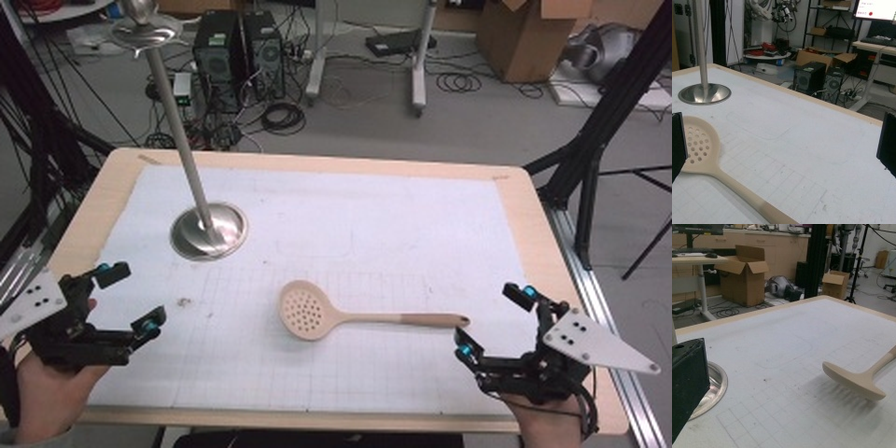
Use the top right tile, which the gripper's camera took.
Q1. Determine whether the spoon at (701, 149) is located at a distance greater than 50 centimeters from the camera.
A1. No.

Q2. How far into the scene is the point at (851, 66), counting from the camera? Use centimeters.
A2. 278.2 centimeters.

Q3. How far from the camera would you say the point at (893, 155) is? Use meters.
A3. 0.084 meters.

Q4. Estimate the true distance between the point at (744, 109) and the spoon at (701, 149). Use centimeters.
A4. 18.6 centimeters.

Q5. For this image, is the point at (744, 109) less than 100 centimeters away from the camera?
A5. Yes.

